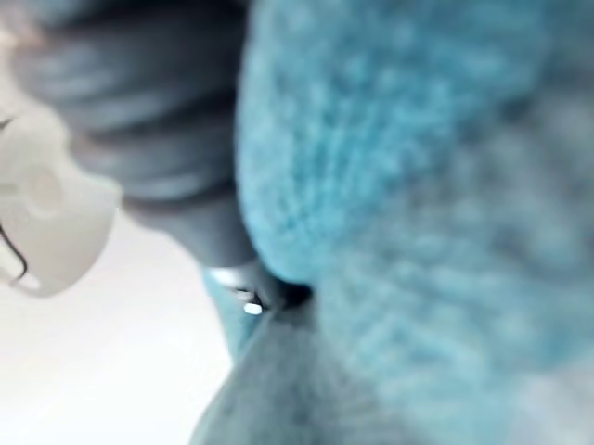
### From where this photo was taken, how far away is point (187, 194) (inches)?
2.9

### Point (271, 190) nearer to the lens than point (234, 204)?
yep

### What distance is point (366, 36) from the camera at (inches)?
1.3

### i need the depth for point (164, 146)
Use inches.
2.5

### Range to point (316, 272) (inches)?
2.1

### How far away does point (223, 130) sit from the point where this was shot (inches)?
2.5

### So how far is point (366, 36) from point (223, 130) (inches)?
1.5

